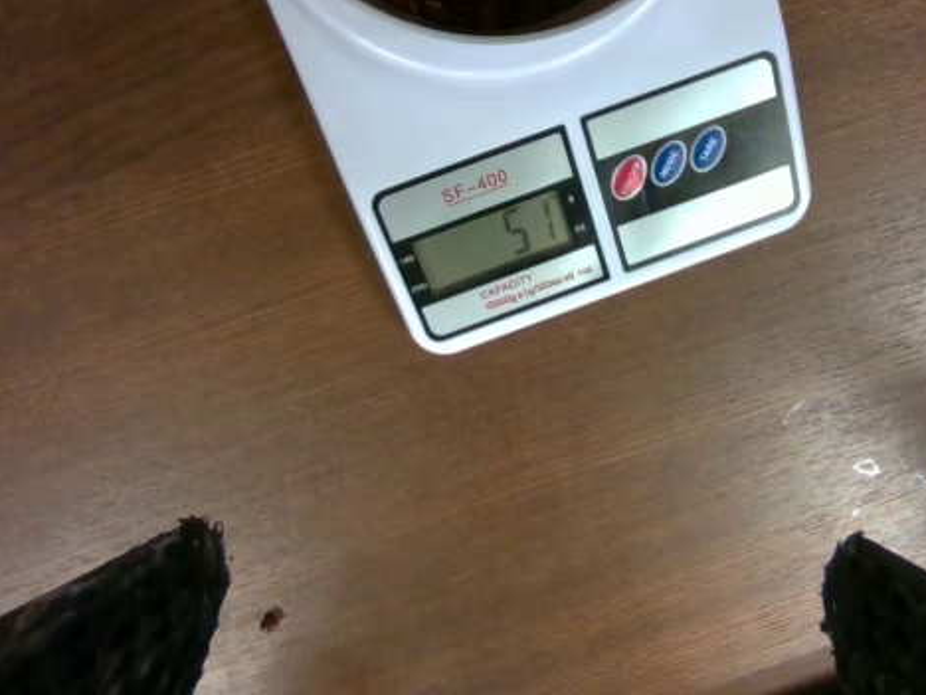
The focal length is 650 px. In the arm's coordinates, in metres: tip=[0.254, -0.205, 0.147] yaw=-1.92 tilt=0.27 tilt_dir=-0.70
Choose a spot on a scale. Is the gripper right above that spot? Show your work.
Scale: at (568, 157)
Going straight down, the gripper lands at: (498, 343)
Error right in the picture ≈ 0.023 m
Error up in the picture ≈ 0.069 m
Picture right, in the arm's axes = (cos(yaw), sin(yaw)) = (cos(-1.92), sin(-1.92)) = (-0.342, -0.940)
Picture up, in the arm's axes = (-sin(yaw), cos(yaw)) = (0.940, -0.342)
Move = error right × picture right + error up × picture up = 0.023 × (-0.342, -0.940) + 0.069 × (0.940, -0.342) = (0.057, -0.045) m
Goal = tip + move = (0.254, -0.205) + (0.057, -0.045) = (0.311, -0.250) m
Distance to move = √(0.057² + (-0.045)²) = 0.073 m
Lined up (within 0.02 m)? 0.073 ≥ 0.02, so no
